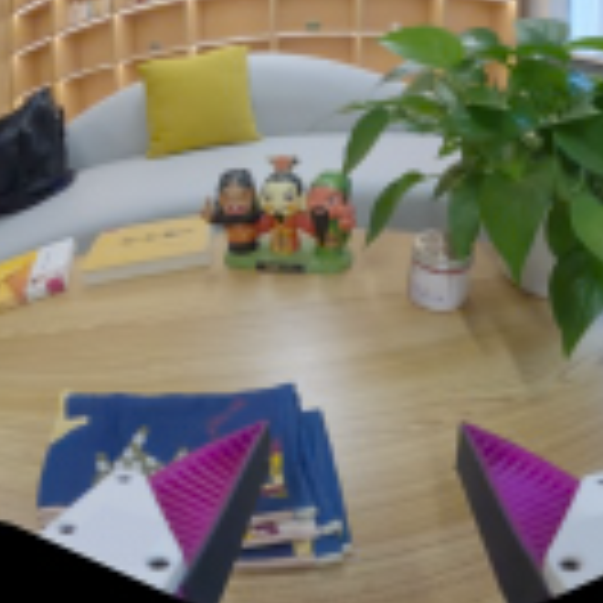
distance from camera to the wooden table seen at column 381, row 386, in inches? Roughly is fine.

14 inches

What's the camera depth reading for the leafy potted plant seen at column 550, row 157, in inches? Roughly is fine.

10 inches

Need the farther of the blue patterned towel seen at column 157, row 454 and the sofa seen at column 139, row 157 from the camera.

The sofa

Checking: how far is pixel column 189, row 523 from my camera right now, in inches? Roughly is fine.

4 inches

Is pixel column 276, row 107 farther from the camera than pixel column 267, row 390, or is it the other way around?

Pixel column 276, row 107

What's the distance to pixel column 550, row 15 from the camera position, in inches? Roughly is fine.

72 inches

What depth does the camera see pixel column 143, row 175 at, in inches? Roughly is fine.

44 inches

